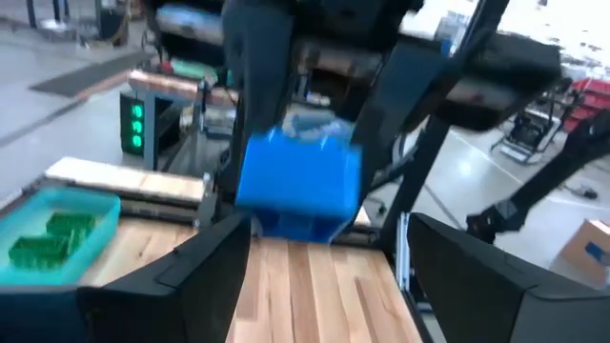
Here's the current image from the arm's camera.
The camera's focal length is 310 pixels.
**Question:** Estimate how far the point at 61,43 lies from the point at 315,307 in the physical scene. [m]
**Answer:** 6.04 m

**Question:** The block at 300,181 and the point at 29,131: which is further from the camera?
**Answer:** the point at 29,131

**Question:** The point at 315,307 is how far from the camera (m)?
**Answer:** 0.54 m

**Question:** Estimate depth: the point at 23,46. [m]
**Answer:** 4.15 m

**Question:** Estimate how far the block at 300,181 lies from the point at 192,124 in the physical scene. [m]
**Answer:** 2.70 m

